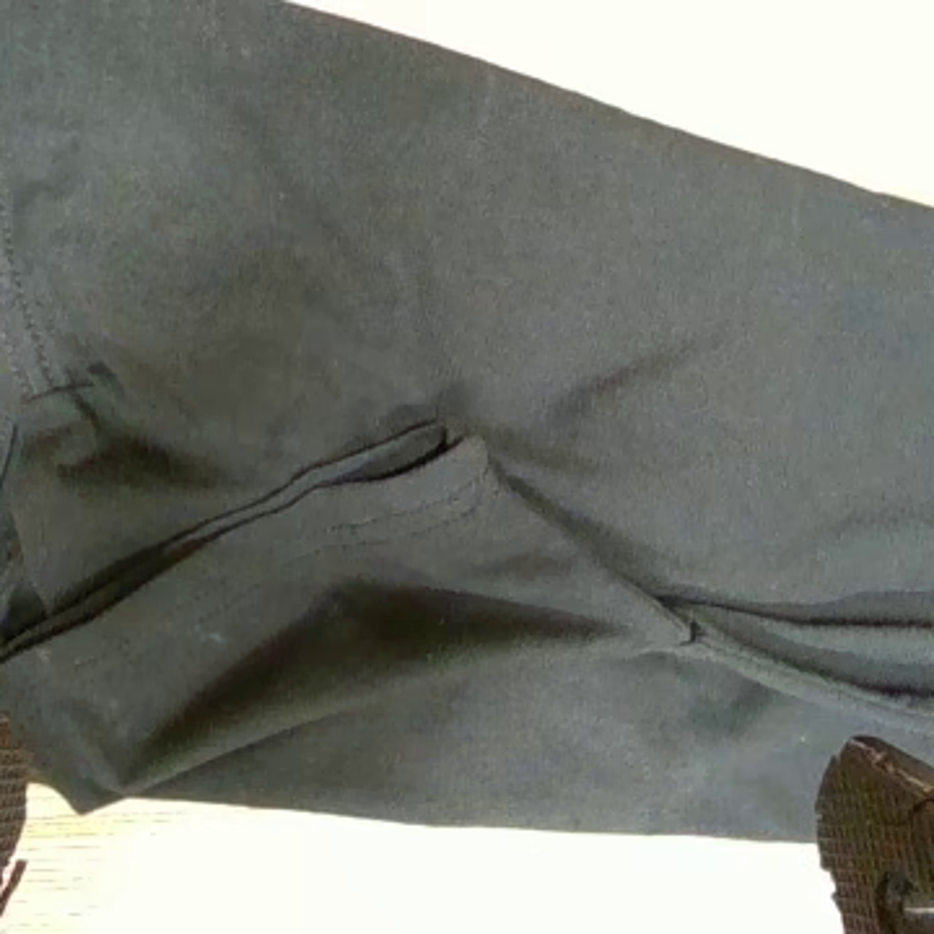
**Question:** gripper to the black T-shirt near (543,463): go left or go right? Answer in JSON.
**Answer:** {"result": "right"}

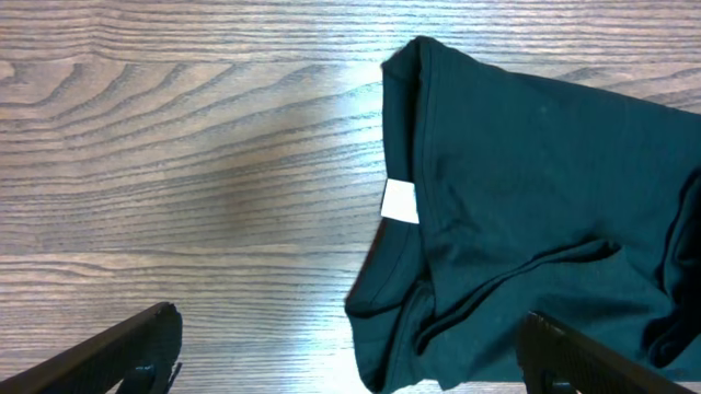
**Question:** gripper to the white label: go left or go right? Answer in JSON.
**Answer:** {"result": "right"}

